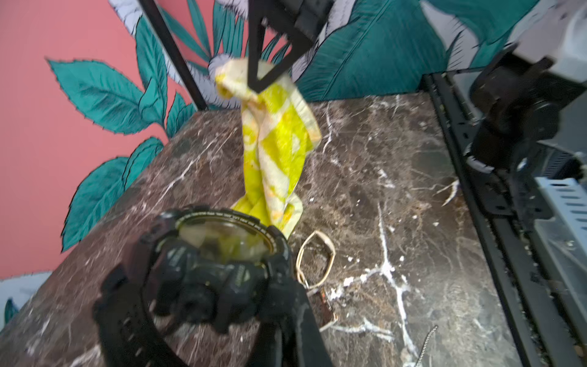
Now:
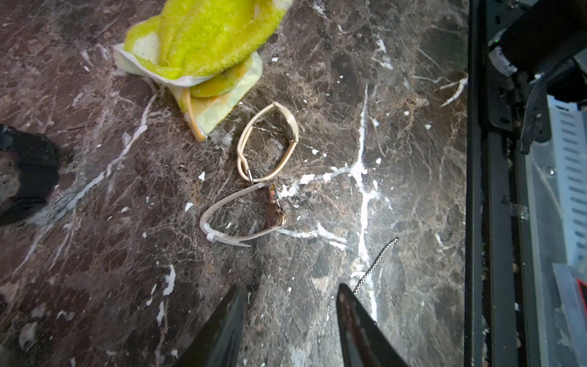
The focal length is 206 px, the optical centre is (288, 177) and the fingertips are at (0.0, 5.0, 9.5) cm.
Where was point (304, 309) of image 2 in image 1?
out of view
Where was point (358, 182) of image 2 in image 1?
[389, 278]
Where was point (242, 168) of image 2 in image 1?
[301, 279]
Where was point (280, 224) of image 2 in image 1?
[333, 320]
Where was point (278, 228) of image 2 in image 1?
[333, 324]
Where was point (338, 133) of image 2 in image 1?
[365, 242]
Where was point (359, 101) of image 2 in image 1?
[375, 215]
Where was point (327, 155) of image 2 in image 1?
[360, 260]
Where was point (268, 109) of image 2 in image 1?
[312, 236]
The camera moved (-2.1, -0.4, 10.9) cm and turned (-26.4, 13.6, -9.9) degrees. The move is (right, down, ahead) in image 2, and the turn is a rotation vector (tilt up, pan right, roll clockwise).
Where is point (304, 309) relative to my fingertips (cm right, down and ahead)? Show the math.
Same point in image 1: out of view, so can't triangulate
Estimated depth ≈ 16.9 cm
Right of the camera ≈ 1.4 cm
Down from the camera ≈ 10.1 cm
Offset = (right, down, depth) - fingertips = (1.4, 10.1, 16.9) - (0.0, 5.0, 9.5) = (1.4, 5.1, 7.4) cm
Between the fingers? no
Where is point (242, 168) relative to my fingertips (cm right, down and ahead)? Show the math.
Same point in image 1: (301, 279)
Lens distortion: small
Corrected for the turn = (301, 279) rotated by (26.4, -13.6, 9.9) degrees = (244, 174)
Disparity in y = 174 - 168 = 6 px, too small to triangulate
Estimated depth ≈ 18.0 cm
Right of the camera = (x - centre x) × depth / focal length = (242 - 288) × 18.0 / 206 = -4.0 cm
Down from the camera = (y - centre y) × depth / focal length = (168 - 177) × 18.0 / 206 = -0.8 cm
Offset = (right, down, depth) - fingertips = (-4.0, -0.8, 18.0) - (0.0, 5.0, 9.5) = (-4.0, -5.8, 8.5) cm
Between the fingers? no
